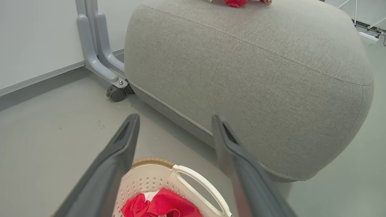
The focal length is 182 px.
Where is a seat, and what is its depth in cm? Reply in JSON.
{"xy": [248, 68], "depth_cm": 32.1}
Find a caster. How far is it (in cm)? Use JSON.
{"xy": [116, 92], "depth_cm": 61.6}
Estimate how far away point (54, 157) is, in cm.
45.4
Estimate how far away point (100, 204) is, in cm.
6.1
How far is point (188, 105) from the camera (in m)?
0.433
